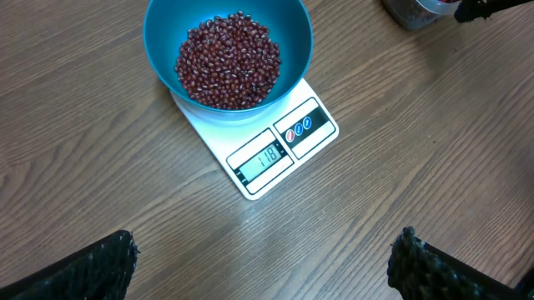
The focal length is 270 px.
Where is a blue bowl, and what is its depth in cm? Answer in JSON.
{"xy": [175, 16], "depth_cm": 29.6}
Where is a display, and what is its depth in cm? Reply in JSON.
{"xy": [268, 157], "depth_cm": 33.3}
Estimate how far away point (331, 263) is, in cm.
33.6
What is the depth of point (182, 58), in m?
0.307
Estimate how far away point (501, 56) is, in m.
0.437
